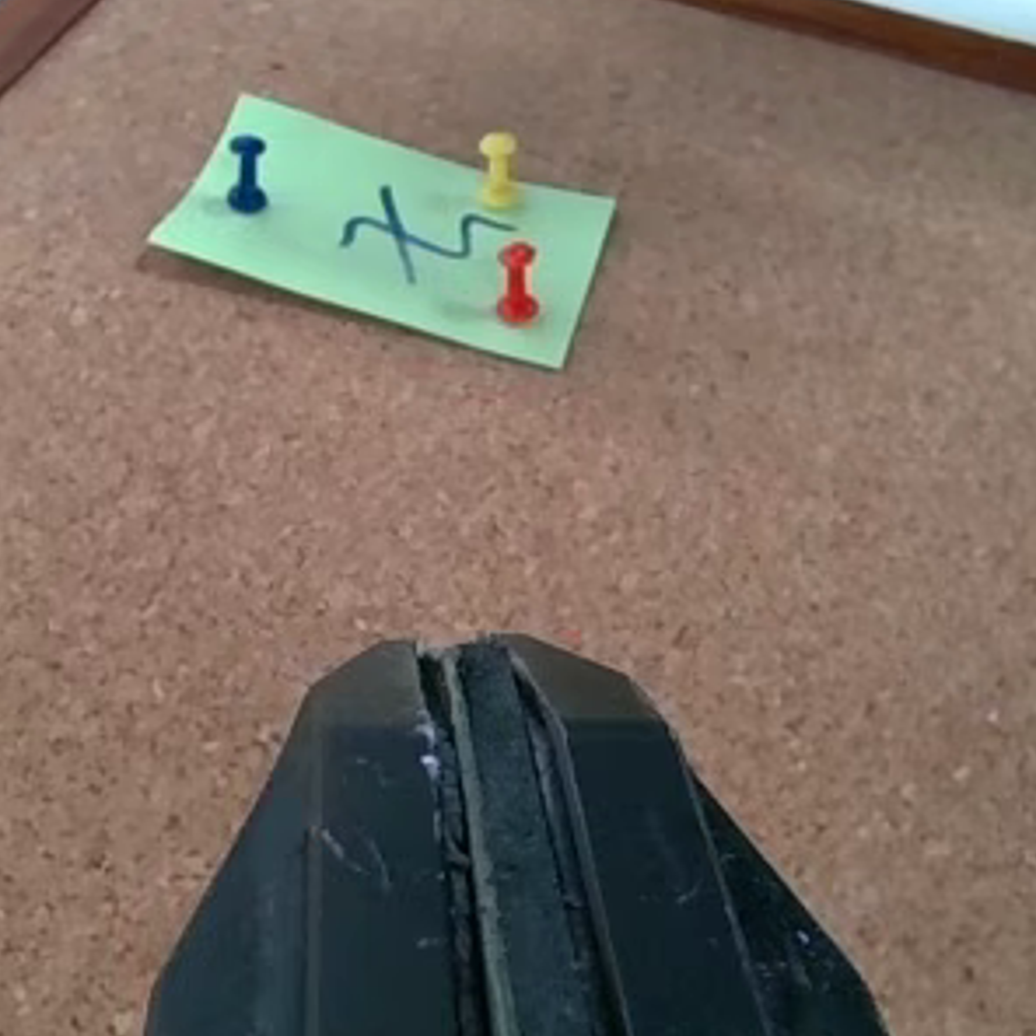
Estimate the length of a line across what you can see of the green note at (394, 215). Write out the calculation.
True size ≈ 7.5 cm
Edge pixels: (210, 160), (592, 275)
Apparent size = √((592 − 210)² + (275 − 160)²) = 399 px
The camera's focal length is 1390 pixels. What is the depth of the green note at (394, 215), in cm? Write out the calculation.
Depth = focal length × true size / apparent size = 1390 × 7.5 / 399 = 26.1 cm
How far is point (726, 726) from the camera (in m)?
0.189
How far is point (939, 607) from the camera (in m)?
0.206
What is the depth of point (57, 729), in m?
0.182
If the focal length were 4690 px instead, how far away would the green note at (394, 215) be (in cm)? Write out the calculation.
Depth = focal length × true size / apparent size = 4690 × 7.5 / 399 = 88.2 cm
